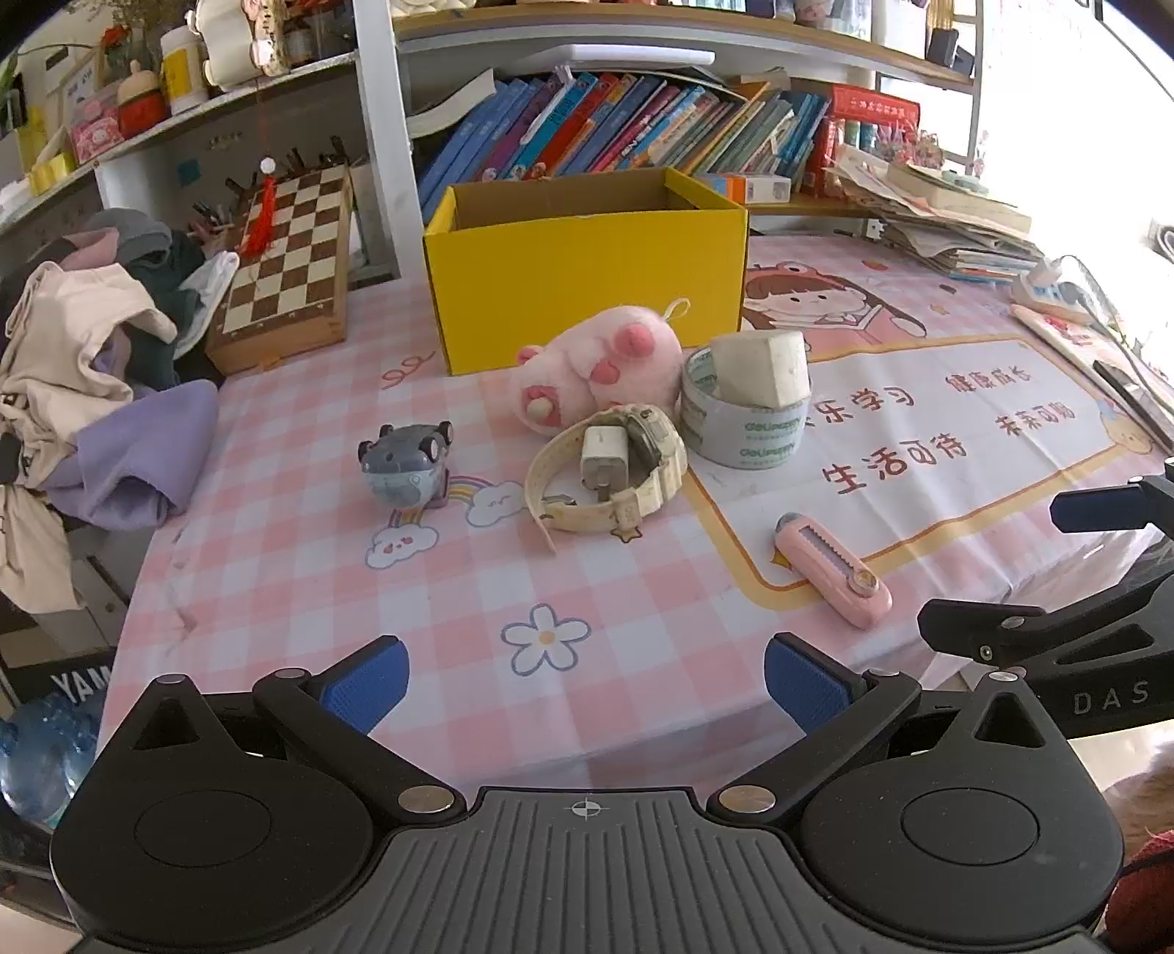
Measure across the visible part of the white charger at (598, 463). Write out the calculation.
Actual span: about 2.6 cm
Edges: (580, 463), (628, 463)
Apparent span = 628 - 580 = 48 px
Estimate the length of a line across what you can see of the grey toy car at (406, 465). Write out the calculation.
Actual span: about 4.5 cm
Edges: (404, 427), (410, 509)
Apparent span = sqrt((410 - 404)^2 + (509 - 427)^2) = 82 px
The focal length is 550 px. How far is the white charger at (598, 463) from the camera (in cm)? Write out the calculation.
Distance from the camera = focal length * actual span / apparent span = 550 * 2.6 / 48 = 29.8 cm
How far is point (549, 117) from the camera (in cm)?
59.0
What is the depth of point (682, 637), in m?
0.244
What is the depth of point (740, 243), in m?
0.372
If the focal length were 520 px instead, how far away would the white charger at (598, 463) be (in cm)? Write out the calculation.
Distance from the camera = focal length * actual span / apparent span = 520 * 2.6 / 48 = 28.2 cm
